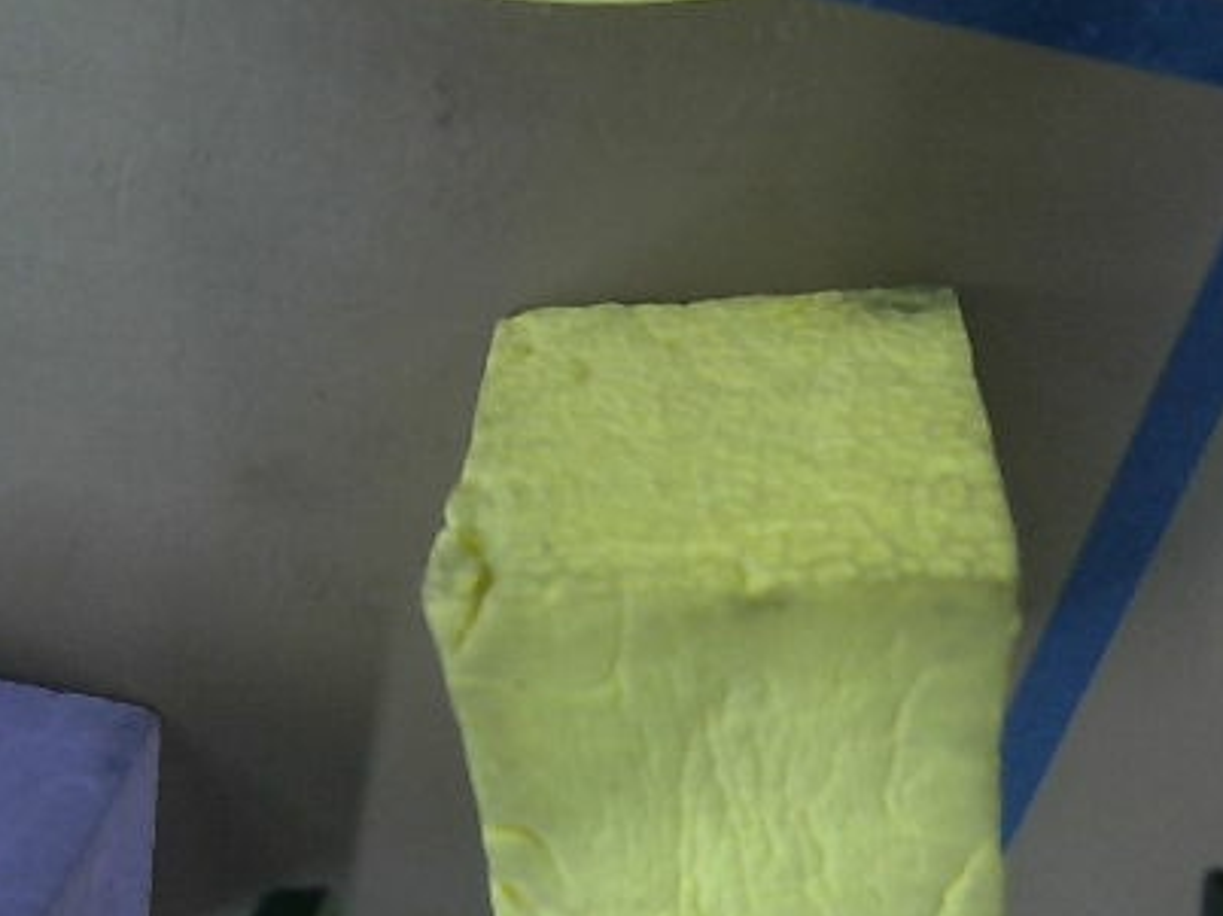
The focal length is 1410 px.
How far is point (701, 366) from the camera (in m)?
0.169
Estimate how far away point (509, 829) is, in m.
0.149
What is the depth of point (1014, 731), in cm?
21.8
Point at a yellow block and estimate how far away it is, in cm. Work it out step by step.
Pixel: (725, 643)
Opposite edges: (442, 665), (1016, 639)
Size in pixels = √((1016 − 442)² + (665 − 639)²) = 575 px
Physical size ≈ 5.6 cm
Distance from the camera = focal length × physical size ÷ size in pixels = 1410 × 5.6 ÷ 575 = 13.7 cm
